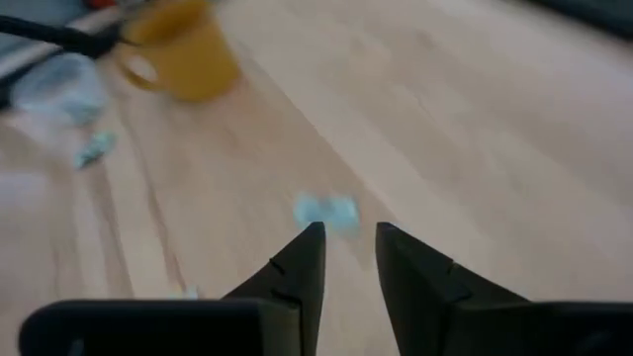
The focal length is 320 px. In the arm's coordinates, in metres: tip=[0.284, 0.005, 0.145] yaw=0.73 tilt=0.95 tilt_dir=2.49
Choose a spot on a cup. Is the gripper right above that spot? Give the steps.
Cup: at (188, 79)
Where the gripper would land: (385, 313)
Gap right in the picture ≈ -0.202 m
Gap up in the picture ≈ 0.266 m
Picture right, in the arm's axes = (cos(yaw), sin(yaw)) = (cos(0.73), sin(0.73)) = (0.745, 0.667)
Picture up, in the arm's axes = (-sin(yaw), cos(yaw)) = (-0.667, 0.745)
Move = gap right · picture right + gap up · picture up = -0.202 · (0.745, 0.667) + 0.266 · (-0.667, 0.745) = (-0.328, 0.063) m
New position = tip + move = (0.284, 0.005) + (-0.328, 0.063) = (-0.044, 0.068) m
Length of the move = √((-0.328)² + 0.063²) = 0.334 m
Lined up (within 0.02 m)? 0.334 ≥ 0.02, so no
